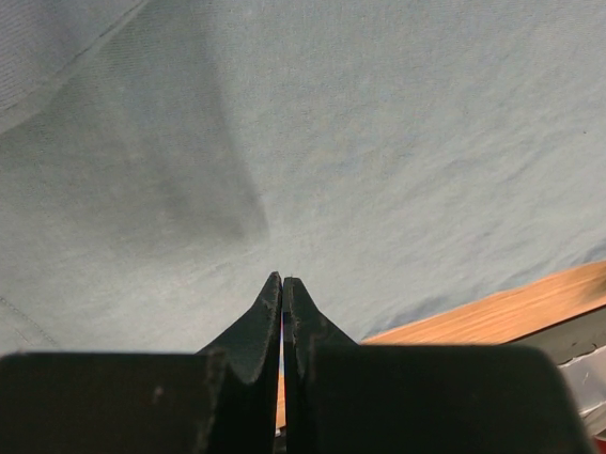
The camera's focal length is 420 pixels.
1. What's the camera depth reading for the spot at (356, 132)? Tell me briefly.
About 5.8 inches.
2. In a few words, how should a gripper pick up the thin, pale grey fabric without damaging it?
Pinch a fold gently and lift slowly.
3. I'd like to know which is nearer the camera: point (355, 103) or point (201, 238). Tell me briefly.
Going with point (355, 103).
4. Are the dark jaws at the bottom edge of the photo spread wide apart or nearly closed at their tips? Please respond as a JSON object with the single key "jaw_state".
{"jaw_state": "nearly closed"}
5. i need the depth for point (248, 194)
Tell me briefly.
Looks like 5.9 inches.
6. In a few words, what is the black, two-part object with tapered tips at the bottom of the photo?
The jaws of a gripper.
